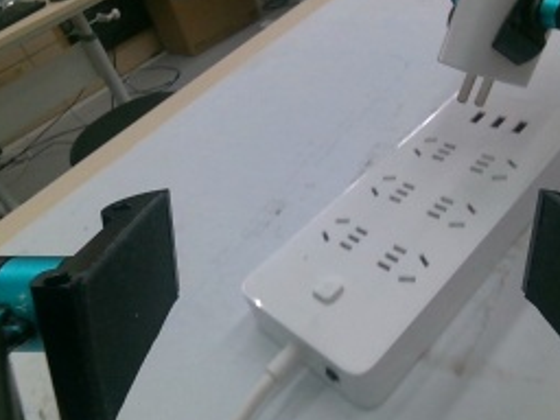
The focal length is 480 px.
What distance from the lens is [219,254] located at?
1.041 ft

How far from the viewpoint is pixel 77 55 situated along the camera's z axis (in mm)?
2264

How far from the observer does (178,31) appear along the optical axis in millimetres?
3432

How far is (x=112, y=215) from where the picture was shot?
0.094 meters

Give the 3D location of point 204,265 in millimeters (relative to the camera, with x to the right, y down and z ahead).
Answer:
(-49, 37, 314)

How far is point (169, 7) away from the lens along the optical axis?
3.321m

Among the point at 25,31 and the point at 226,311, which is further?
the point at 25,31

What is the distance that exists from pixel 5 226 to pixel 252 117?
9.72 inches

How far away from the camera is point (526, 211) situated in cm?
24.9

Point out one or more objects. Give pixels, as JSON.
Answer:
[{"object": "white cord", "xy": [243, 416]}]

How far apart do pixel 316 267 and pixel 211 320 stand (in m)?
0.076

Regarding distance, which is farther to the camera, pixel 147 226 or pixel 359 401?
pixel 359 401

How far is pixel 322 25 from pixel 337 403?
53.5 cm

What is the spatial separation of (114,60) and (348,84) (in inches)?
134.97

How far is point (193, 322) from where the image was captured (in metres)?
0.277

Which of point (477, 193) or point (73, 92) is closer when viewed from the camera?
point (477, 193)

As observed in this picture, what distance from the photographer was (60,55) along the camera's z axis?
222.0cm

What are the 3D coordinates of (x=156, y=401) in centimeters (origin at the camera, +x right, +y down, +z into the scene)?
(-6.2, 9.7, 24.3)
